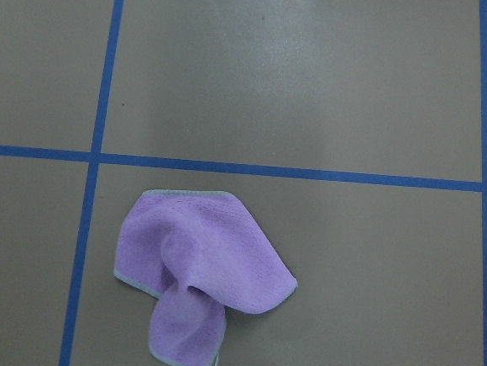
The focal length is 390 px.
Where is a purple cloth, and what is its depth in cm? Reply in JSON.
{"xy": [194, 250], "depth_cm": 30.2}
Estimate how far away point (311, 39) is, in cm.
41.7
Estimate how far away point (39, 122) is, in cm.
39.2
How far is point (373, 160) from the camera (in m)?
0.40
